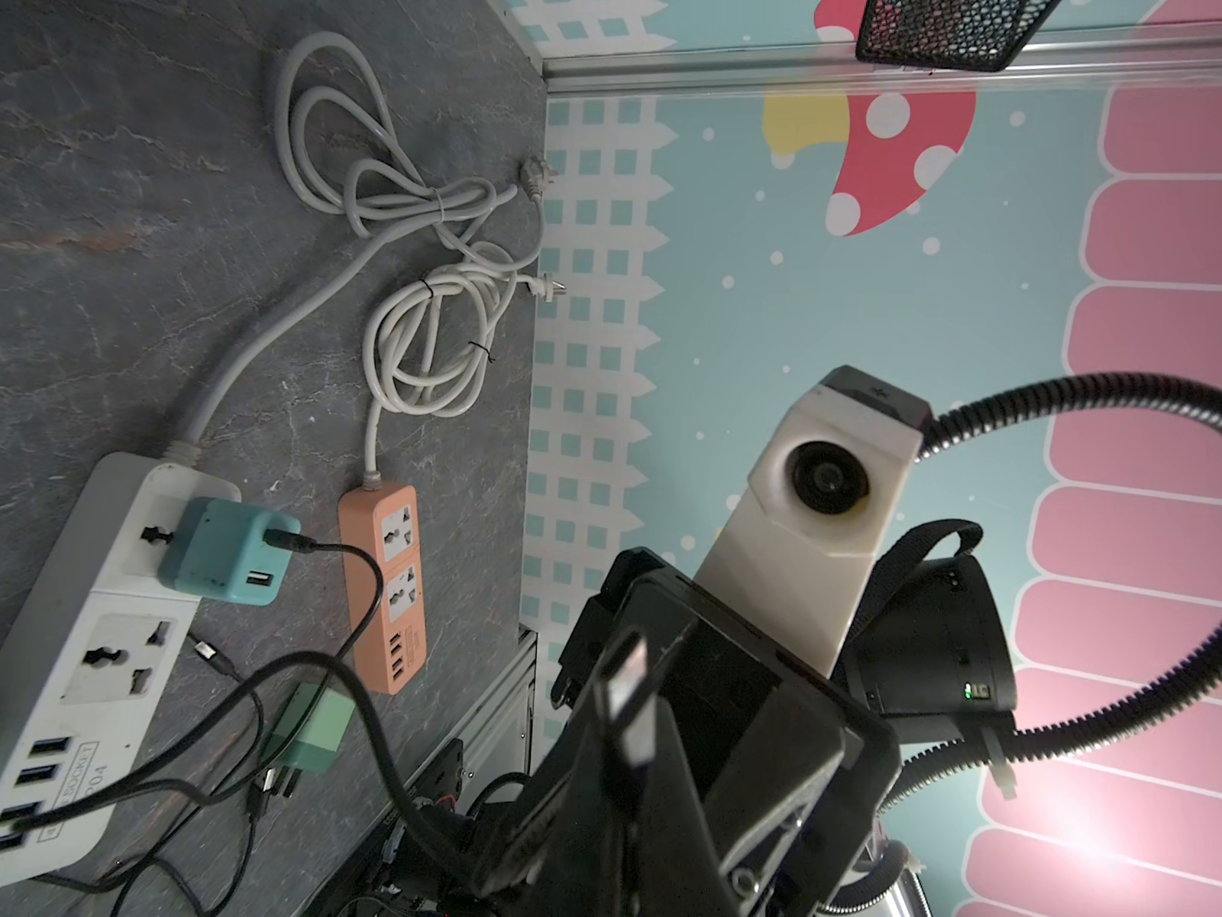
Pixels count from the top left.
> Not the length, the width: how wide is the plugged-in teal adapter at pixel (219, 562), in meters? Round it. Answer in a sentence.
Width-wise, the plugged-in teal adapter at pixel (219, 562) comes in at 0.05 meters.
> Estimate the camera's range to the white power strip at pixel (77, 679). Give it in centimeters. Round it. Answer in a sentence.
The camera sees the white power strip at pixel (77, 679) at a depth of 21 centimeters.
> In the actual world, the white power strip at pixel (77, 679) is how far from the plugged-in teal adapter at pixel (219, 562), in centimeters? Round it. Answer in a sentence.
The segment joining the white power strip at pixel (77, 679) and the plugged-in teal adapter at pixel (219, 562) has a length of 6 centimeters.
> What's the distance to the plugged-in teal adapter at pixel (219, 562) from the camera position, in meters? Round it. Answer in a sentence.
The camera is separated from the plugged-in teal adapter at pixel (219, 562) by 0.23 meters.
